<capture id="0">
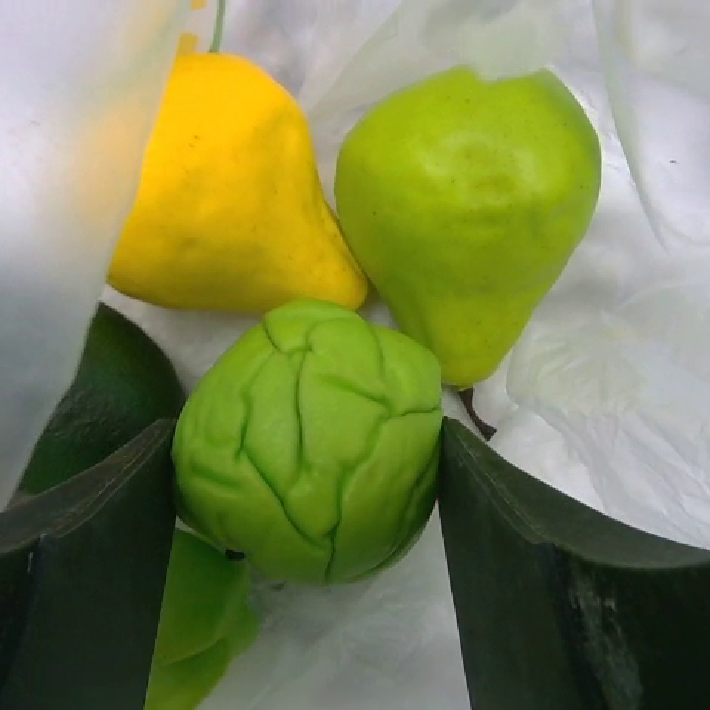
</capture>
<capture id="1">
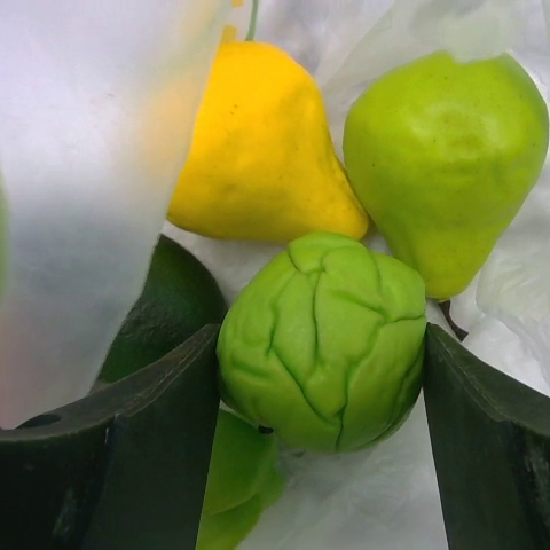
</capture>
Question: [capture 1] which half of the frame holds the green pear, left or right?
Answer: right

